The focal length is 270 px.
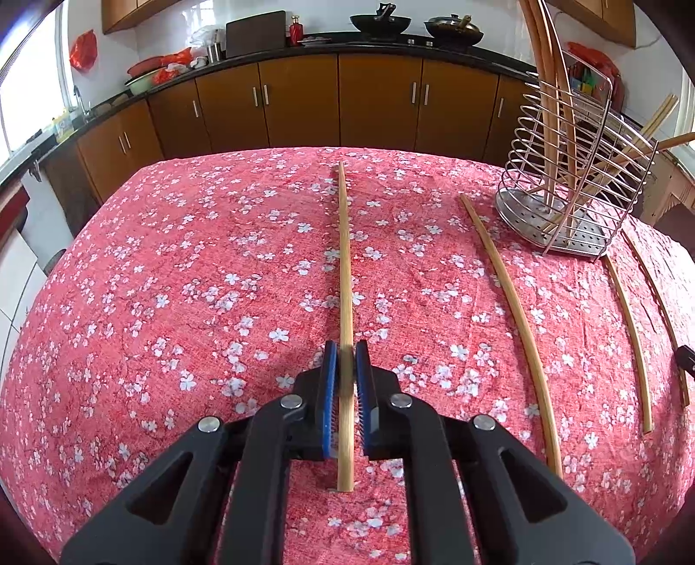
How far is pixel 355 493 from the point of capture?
88 mm

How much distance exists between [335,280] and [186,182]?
0.23m

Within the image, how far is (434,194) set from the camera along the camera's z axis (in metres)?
0.22

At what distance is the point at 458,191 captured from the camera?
0.23 m

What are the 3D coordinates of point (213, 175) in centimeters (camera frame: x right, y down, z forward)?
(-14.9, -12.0, 25.8)

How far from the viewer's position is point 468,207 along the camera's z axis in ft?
0.68

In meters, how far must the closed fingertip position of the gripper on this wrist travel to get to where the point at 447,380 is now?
0.05

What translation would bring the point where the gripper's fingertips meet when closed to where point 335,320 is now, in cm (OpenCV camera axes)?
(-0.6, -1.4, 1.3)

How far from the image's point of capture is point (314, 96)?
1.04 meters

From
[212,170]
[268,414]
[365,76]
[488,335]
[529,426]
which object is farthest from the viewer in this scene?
[365,76]

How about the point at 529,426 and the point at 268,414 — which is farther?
the point at 529,426

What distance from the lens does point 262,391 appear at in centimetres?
11.8

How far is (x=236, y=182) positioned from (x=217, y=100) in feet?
4.22

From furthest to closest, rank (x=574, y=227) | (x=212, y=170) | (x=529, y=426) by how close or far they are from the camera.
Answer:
(x=212, y=170)
(x=574, y=227)
(x=529, y=426)

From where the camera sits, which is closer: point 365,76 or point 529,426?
point 529,426

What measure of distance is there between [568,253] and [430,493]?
236 mm

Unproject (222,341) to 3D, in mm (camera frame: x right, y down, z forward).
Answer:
(-69, 33, 134)

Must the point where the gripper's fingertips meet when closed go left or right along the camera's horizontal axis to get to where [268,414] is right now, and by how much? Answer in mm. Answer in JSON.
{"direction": "left", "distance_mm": 23}

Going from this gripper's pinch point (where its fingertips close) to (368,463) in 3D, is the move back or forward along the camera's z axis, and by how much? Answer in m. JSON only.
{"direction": "back", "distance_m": 0.034}

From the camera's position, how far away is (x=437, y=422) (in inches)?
2.66

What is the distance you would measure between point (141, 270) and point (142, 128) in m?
1.60

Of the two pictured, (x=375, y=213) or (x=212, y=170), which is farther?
(x=212, y=170)

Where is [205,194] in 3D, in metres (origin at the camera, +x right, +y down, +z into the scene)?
(-0.142, -0.089, 0.233)

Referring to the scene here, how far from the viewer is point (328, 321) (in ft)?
0.47

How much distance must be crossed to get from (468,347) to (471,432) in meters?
0.08

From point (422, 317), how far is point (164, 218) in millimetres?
243

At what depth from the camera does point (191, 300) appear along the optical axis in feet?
0.49
